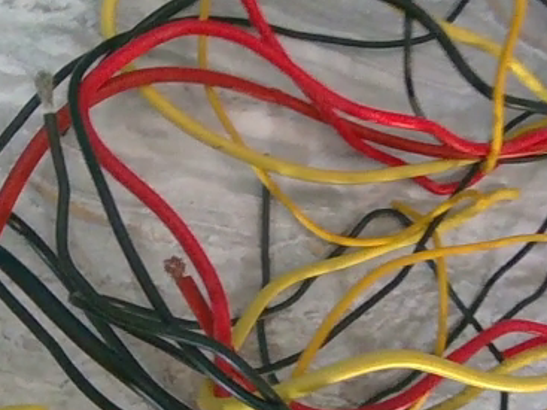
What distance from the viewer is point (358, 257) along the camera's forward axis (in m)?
0.14

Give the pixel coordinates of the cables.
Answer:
(400, 374)

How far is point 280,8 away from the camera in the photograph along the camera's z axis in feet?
0.48

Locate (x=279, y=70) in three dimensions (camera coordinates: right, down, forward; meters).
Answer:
(0.002, -0.033, 0.144)

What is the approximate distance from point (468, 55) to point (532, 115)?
2.6 cm

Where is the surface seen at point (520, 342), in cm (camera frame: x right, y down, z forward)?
(7.0, 3.9, 16.2)

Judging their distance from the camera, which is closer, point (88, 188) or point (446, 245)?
point (88, 188)

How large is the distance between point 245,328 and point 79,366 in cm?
3.6

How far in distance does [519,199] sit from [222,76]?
3.67 inches

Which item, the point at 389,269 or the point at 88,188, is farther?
the point at 389,269

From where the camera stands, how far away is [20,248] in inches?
4.76

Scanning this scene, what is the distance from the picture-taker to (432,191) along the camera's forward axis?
0.509 ft

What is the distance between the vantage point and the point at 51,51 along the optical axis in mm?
127

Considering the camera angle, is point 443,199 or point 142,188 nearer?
point 142,188

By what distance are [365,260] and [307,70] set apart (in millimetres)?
49

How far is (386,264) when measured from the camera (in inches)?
5.80

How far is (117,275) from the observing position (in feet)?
0.42

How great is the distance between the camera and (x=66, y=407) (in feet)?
0.40
